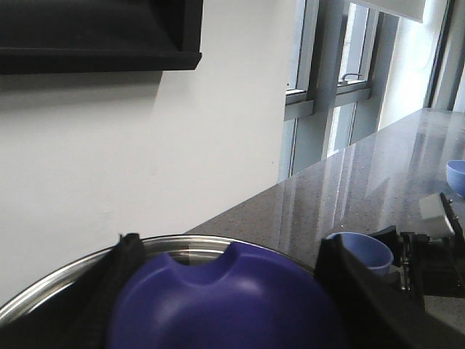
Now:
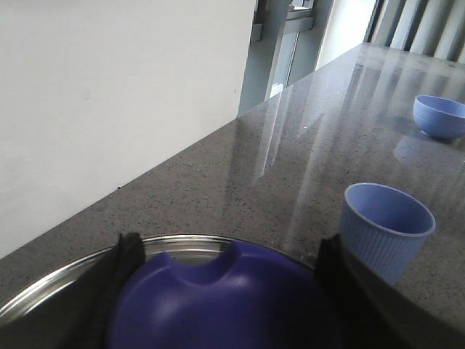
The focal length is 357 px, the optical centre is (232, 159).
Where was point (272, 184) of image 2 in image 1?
[296, 238]
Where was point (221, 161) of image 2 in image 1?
[256, 219]
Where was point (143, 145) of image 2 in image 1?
[194, 205]
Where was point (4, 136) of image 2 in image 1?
[103, 199]
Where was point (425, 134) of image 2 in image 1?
[460, 196]
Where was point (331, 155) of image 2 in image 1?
[357, 215]
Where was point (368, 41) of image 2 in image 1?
[428, 106]
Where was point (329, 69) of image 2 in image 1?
[375, 138]
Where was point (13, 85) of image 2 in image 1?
[110, 169]
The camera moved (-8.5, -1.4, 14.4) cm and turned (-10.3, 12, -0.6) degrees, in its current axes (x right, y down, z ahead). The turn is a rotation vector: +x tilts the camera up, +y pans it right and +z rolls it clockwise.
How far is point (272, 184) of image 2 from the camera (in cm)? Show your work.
In image 1: (296, 238)
Lens distortion: small
Corrected for the turn = (296, 238) rotated by (10.3, -12, 0.6) degrees = (219, 172)
Shift in x = 219 - 272 = -53 px
Pixels from centre = 219 - 232 = -13 px
Depth = (focal length * move right - pixels from centre * move ahead) / shift = (357 * (-8.5) - (-13) * 14.4) / (-53) = (-3034.5 - (-187.2)) / (-53) = -2847.3 / (-53) = 53.7 cm
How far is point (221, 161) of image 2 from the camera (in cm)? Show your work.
In image 1: (256, 219)
Lens distortion: small
Corrected for the turn = (256, 219) rotated by (10.3, -12, 0.6) degrees = (181, 154)
Shift in x = 181 - 221 = -40 px
Pixels from centre = 181 - 232 = -51 px
Depth = (focal length * move right - pixels from centre * move ahead) / shift = (357 * (-8.5) - (-51) * 14.4) / (-40) = (-3034.5 - (-734.4)) / (-40) = -2300.1 / (-40) = 57.5 cm
